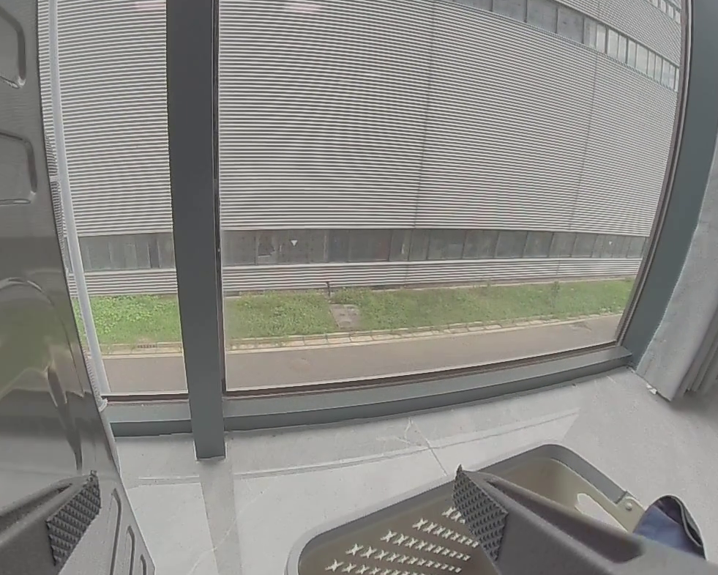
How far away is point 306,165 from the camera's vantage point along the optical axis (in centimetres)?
71.6

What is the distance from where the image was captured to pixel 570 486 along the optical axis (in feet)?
1.39

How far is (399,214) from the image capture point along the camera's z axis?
0.83 m

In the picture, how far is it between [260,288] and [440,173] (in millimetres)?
464

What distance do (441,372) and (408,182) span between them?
0.55 meters

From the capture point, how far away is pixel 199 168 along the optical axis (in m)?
0.50

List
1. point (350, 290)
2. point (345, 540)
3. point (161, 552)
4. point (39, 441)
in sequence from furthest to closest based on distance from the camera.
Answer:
point (350, 290)
point (161, 552)
point (345, 540)
point (39, 441)

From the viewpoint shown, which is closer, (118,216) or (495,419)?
(118,216)

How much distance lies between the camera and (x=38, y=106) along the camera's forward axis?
202mm

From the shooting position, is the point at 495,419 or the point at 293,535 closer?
the point at 293,535

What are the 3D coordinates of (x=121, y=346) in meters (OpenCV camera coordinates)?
(-0.502, 0.129, 0.703)

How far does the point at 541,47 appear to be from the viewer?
2.588 ft

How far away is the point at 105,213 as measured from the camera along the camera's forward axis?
575mm

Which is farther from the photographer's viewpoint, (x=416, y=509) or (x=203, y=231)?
(x=203, y=231)

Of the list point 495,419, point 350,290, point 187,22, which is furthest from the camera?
point 495,419

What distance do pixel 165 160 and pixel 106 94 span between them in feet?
0.51

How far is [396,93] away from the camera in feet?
2.36

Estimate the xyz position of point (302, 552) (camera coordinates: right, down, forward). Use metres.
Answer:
(-0.038, 0.223, 0.279)

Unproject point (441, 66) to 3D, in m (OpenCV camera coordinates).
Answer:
(0.186, -0.448, 0.728)

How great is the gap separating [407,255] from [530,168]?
0.39m

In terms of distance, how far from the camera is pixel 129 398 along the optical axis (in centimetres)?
76.8

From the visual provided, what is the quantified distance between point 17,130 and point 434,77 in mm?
747

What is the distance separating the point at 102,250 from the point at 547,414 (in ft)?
3.88
